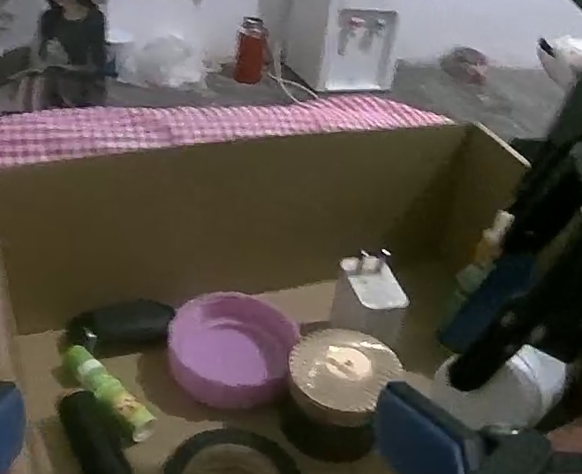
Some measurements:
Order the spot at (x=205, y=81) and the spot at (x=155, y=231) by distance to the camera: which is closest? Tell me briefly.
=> The spot at (x=155, y=231) is closest.
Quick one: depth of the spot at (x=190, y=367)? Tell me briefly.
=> Roughly 334 mm.
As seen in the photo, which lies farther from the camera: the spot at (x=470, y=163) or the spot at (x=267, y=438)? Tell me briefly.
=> I think the spot at (x=470, y=163).
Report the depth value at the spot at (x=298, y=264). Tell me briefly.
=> 436 mm.
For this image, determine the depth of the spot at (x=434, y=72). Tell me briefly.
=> Maybe 2220 mm.
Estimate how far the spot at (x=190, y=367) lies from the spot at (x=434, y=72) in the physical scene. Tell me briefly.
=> It comes to 2067 mm.
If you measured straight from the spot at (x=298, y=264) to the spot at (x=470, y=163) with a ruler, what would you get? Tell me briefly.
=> Close to 136 mm.
